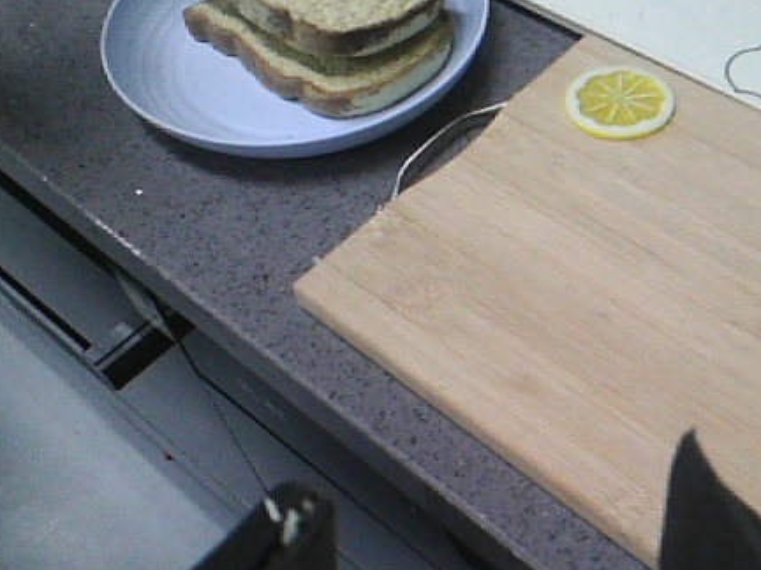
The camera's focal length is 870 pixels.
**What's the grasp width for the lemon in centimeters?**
~5.8 centimeters

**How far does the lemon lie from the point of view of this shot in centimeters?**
~46.7 centimeters

